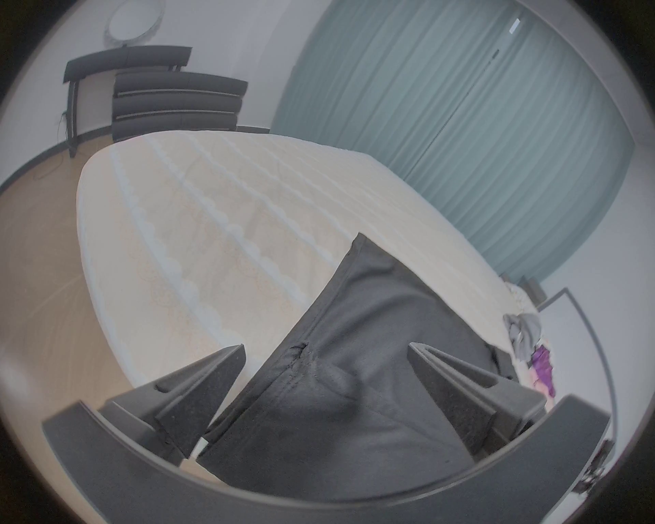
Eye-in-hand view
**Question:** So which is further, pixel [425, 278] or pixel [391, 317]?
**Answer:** pixel [425, 278]

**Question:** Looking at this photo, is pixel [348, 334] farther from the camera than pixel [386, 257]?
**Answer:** no

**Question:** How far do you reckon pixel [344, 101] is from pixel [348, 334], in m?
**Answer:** 1.902 metres

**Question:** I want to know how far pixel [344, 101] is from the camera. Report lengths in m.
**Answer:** 1.273 metres

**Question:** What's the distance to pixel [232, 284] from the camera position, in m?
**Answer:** 0.146 metres

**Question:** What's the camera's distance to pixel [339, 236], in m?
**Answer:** 0.274 metres

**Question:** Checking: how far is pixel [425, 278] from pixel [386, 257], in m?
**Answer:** 0.123 metres

